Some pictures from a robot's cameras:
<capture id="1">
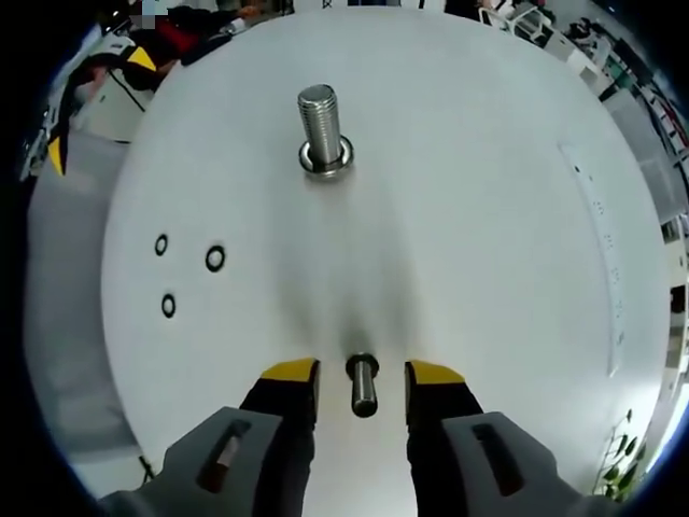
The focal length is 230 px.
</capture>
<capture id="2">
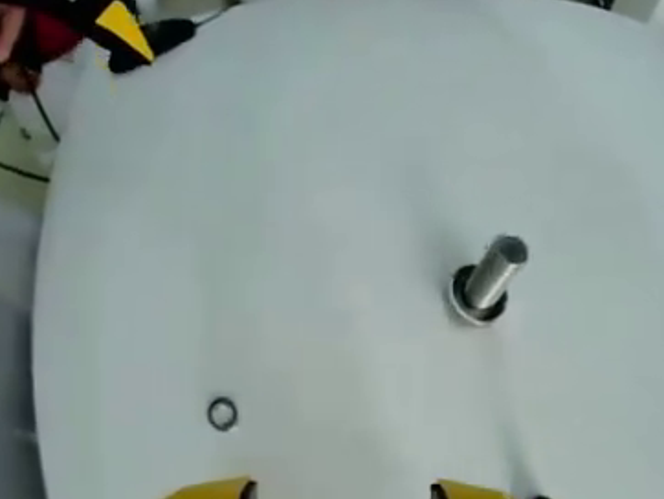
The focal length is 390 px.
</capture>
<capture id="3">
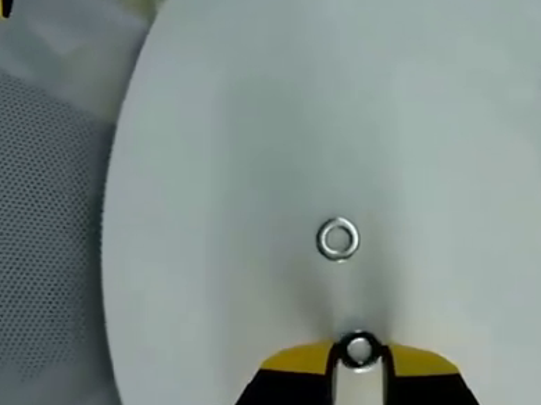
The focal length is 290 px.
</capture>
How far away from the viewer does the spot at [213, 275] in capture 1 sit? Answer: 0.139 m.
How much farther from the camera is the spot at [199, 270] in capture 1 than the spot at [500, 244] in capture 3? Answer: 0.037 m.
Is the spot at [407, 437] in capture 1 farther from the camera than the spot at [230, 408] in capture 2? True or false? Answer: False.
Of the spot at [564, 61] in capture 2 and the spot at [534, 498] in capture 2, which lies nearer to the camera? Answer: The spot at [534, 498] in capture 2.
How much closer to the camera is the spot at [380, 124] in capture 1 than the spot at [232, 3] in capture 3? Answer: 0.027 m.
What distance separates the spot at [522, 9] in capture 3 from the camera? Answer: 0.132 m.
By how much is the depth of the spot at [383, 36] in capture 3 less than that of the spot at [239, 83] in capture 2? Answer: 0.189 m.
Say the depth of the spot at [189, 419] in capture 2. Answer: 0.189 m.
